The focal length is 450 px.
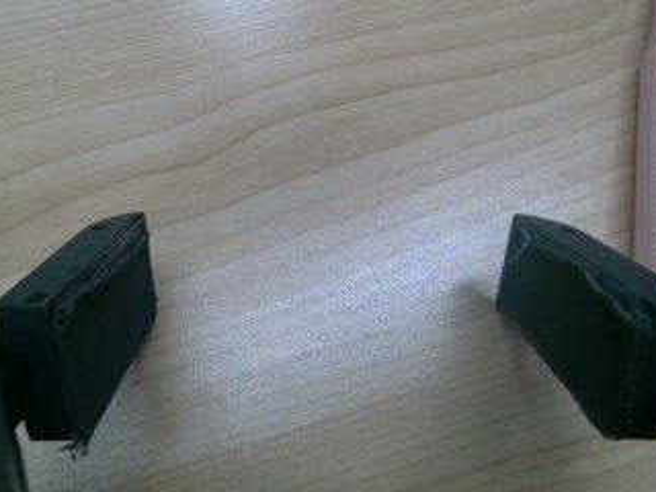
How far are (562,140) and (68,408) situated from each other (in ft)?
0.450

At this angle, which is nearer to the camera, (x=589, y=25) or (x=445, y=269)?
(x=445, y=269)

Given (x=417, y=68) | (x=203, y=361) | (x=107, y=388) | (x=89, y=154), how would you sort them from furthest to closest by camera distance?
(x=417, y=68) → (x=89, y=154) → (x=203, y=361) → (x=107, y=388)

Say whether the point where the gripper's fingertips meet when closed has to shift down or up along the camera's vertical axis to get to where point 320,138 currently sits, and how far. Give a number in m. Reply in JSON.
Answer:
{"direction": "up", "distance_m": 0.032}

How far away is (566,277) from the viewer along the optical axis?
7.9 cm

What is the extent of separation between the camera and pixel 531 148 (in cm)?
13.0

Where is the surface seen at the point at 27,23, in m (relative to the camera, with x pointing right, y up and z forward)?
(-0.097, 0.072, 0.137)

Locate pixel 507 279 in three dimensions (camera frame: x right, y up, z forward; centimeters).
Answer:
(3.8, -0.7, 9.6)

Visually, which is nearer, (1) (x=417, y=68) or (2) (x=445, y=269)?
(2) (x=445, y=269)

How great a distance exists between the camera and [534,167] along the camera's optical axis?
12.7 centimetres

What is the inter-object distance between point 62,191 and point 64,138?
0.058 feet

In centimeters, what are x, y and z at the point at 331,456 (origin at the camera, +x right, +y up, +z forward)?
(0.1, -4.5, 9.4)

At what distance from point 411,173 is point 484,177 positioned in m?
0.020

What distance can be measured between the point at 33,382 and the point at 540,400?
0.101 m

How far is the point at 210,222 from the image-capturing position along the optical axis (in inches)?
4.43

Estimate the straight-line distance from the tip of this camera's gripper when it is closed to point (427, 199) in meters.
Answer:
0.029

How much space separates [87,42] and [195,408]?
11.8cm

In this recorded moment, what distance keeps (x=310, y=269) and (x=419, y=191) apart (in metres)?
0.037

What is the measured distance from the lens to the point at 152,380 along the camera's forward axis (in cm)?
9.6

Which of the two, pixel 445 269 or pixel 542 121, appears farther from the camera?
pixel 542 121

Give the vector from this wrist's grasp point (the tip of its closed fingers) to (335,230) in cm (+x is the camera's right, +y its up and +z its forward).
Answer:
(-0.1, 0.6, 0.2)

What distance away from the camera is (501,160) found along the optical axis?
0.127 metres

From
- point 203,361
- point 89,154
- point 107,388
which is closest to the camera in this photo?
point 107,388

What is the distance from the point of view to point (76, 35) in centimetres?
13.6

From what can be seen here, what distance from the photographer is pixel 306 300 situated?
0.107 metres

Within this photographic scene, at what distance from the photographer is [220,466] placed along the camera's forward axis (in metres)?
0.091

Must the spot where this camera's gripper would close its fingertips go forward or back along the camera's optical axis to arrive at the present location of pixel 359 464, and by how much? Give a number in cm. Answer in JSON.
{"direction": "back", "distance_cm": 1.8}
